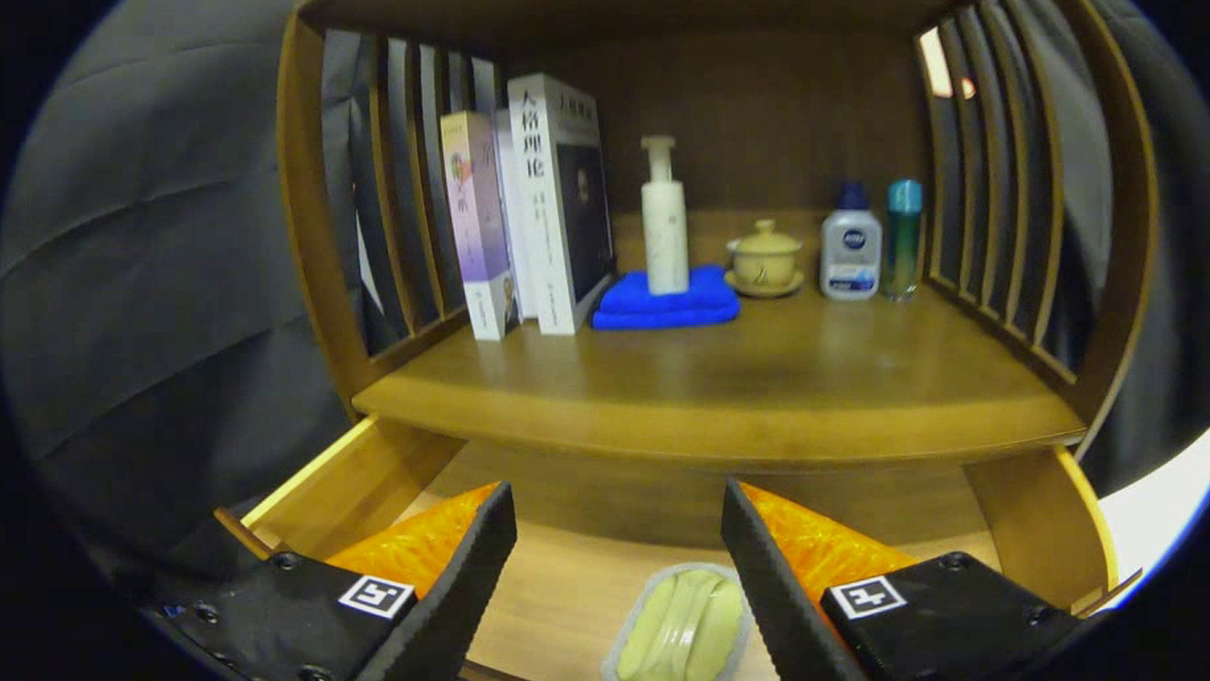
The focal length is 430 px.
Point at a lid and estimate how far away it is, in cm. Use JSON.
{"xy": [763, 243], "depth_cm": 42.1}
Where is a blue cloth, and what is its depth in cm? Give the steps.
Pixel: (634, 309)
Endpoints: (598, 305), (734, 292)
Apparent size = sqrt((734 - 598)**2 + (305 - 292)**2) = 137 px
True size ~ 12.6 cm
Depth = focal length * true size / apparent size = 430 * 12.6 / 137 = 39.5 cm
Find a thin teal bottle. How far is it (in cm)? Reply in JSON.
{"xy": [904, 199], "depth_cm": 35.8}
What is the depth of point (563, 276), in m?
0.377
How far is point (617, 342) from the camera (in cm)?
37.0
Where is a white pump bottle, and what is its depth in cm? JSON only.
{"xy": [663, 192], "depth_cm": 41.1}
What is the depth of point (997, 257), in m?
0.281
